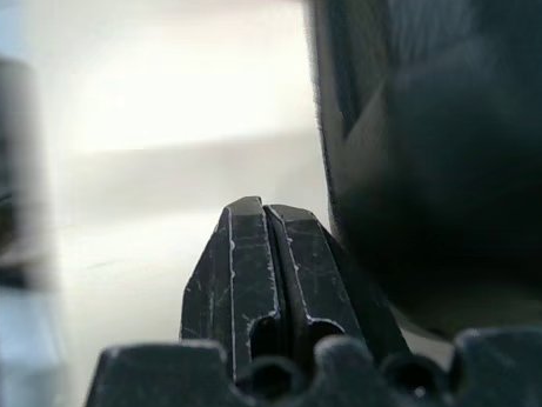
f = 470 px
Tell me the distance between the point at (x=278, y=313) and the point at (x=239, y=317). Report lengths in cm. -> Straight line: 0.7 cm.
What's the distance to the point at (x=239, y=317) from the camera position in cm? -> Close to 6.1 cm.
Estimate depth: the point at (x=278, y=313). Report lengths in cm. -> Around 6.6 cm.
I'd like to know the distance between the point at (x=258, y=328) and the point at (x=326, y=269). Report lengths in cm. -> I get 1.4 cm.
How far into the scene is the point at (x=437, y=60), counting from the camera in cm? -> Depth: 7.5 cm.
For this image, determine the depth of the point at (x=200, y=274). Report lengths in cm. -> Maybe 6.5 cm.
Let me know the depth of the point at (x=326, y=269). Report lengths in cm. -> Somewhere near 6.9 cm.
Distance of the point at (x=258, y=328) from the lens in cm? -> 6.2 cm, roughly.
